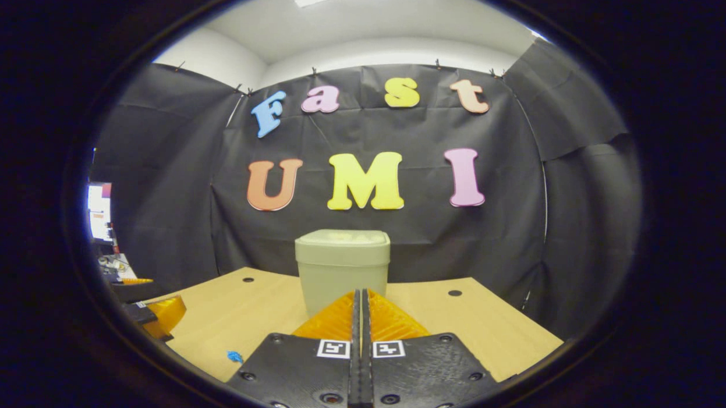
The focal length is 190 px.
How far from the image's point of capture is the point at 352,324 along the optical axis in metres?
0.090

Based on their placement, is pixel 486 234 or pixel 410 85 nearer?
pixel 486 234

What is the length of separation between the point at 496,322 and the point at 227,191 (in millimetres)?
1357

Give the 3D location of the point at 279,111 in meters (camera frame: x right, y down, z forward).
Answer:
(-0.502, -0.639, 0.915)

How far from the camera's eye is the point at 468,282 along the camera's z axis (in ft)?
2.100

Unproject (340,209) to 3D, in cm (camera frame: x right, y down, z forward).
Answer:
(-10.5, 2.7, 85.4)

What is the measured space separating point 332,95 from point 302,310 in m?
1.187

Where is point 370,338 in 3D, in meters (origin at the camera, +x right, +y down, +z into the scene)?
(0.004, 0.080, 0.073)

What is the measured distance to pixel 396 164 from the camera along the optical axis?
0.837 metres

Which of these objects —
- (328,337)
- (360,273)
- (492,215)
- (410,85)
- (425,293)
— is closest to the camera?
(328,337)

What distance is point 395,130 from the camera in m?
0.849

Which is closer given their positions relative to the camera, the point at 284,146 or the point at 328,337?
the point at 328,337

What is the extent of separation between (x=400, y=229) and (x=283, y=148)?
2.531 ft

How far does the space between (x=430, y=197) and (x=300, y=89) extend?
1.081 meters

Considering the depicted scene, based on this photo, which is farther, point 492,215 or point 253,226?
point 253,226

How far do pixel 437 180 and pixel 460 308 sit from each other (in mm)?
599

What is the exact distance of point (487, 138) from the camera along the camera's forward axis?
2.303ft

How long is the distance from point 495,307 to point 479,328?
14.3 cm

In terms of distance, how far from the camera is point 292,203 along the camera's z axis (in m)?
0.869

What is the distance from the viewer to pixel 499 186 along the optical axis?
0.687m

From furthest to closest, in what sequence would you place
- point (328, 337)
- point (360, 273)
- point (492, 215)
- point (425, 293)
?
point (492, 215) → point (425, 293) → point (360, 273) → point (328, 337)

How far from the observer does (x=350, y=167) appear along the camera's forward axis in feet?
2.846

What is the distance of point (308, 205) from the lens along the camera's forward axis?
2.840 feet
